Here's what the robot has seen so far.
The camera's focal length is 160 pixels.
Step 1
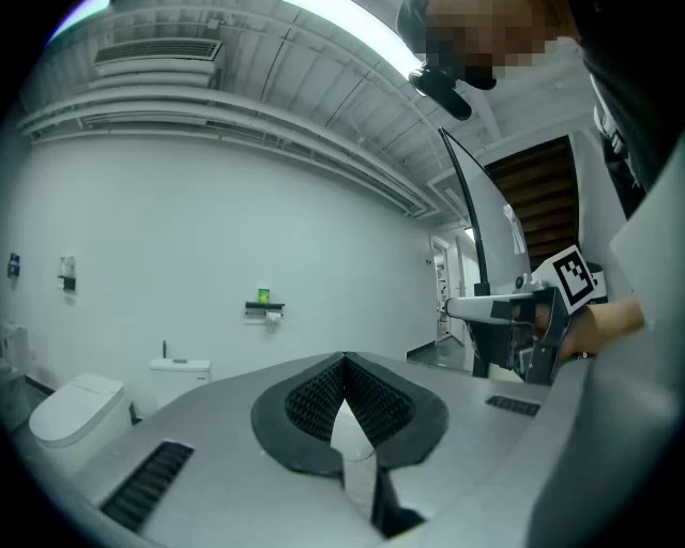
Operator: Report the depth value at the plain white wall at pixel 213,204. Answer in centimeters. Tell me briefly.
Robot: 106cm from the camera.
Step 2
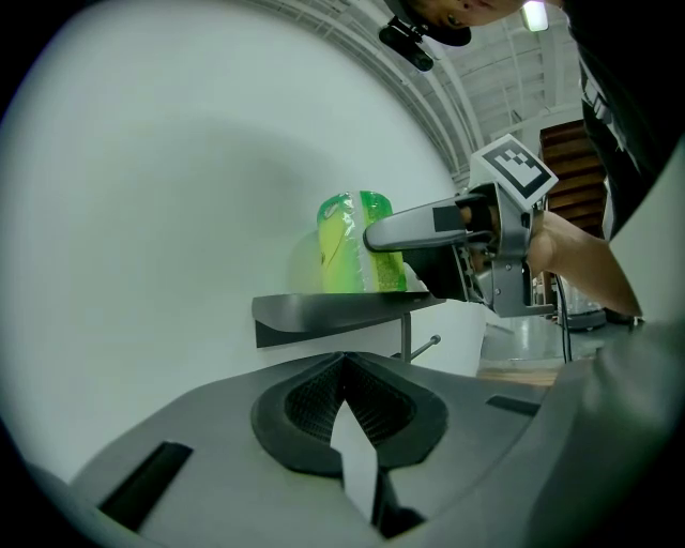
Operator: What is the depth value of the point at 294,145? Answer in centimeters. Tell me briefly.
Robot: 21cm or so.
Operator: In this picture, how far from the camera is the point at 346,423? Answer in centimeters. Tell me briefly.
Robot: The camera is 19cm from the point at 346,423.
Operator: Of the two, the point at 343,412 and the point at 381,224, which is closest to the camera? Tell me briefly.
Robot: The point at 381,224, I think.
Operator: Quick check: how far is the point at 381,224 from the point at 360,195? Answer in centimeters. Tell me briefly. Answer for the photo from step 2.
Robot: About 5cm apart.
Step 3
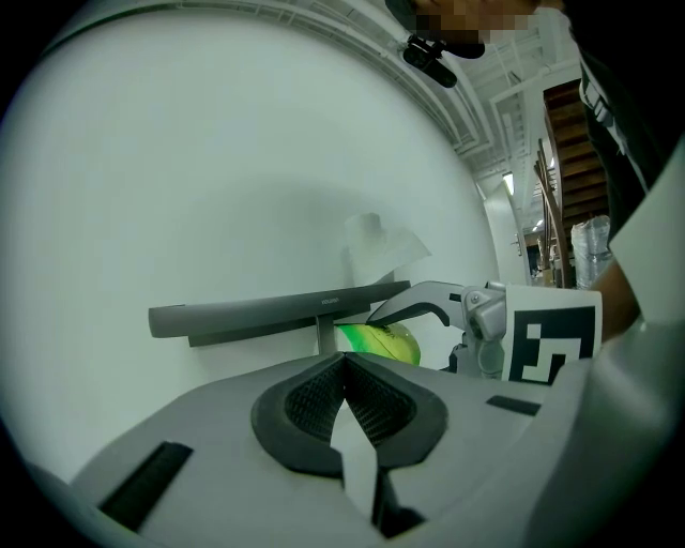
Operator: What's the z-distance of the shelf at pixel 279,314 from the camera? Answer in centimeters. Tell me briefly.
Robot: The camera is 12cm from the shelf at pixel 279,314.
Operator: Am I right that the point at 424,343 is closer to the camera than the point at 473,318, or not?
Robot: No.
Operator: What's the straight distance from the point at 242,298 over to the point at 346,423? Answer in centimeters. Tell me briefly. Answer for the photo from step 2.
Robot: I'd say 23cm.
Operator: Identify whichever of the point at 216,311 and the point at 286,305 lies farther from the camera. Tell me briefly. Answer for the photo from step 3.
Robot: I think the point at 286,305.
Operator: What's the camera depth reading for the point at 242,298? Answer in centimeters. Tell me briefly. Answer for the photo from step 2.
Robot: I'd say 14cm.
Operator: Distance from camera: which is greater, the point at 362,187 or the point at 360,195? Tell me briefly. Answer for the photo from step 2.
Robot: That would be the point at 362,187.
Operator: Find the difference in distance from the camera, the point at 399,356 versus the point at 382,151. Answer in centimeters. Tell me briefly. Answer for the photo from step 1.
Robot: 28cm, approximately.
